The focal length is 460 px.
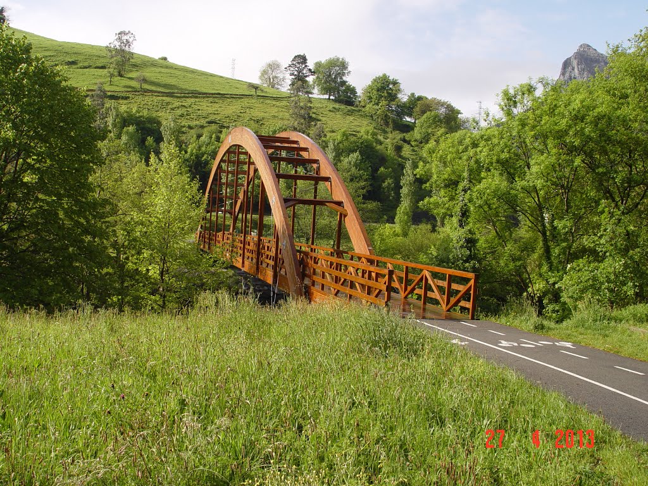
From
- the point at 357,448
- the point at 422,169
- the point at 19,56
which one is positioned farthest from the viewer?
the point at 422,169

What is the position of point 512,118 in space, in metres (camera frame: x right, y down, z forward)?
(9.35, -6.17, 22.61)

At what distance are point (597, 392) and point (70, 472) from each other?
18.7ft

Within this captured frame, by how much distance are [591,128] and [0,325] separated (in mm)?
20452

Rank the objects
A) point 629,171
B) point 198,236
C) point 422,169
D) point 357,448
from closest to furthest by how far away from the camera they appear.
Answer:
point 357,448, point 629,171, point 198,236, point 422,169

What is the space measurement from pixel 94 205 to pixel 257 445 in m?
14.1

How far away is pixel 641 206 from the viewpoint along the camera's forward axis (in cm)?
2012

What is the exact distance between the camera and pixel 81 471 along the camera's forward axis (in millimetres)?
2434

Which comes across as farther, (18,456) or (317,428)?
(317,428)

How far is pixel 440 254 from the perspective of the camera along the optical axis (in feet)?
90.8

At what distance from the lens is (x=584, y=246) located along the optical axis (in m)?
20.9

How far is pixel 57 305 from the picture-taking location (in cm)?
1343

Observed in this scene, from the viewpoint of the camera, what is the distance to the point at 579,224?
69.8 ft

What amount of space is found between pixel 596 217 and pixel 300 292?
14.7 metres

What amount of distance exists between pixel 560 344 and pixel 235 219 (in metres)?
16.6

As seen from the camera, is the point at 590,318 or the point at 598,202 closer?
the point at 590,318

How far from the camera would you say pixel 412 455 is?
3.03 metres

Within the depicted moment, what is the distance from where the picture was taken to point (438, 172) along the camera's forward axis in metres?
27.4

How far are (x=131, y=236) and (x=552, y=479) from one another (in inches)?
648

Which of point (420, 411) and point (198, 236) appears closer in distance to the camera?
point (420, 411)

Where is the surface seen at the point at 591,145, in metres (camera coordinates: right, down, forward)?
(11.28, -4.10, 19.22)

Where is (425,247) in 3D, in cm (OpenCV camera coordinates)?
(738, 30, 3309)

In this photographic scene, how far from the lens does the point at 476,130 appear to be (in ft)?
84.8
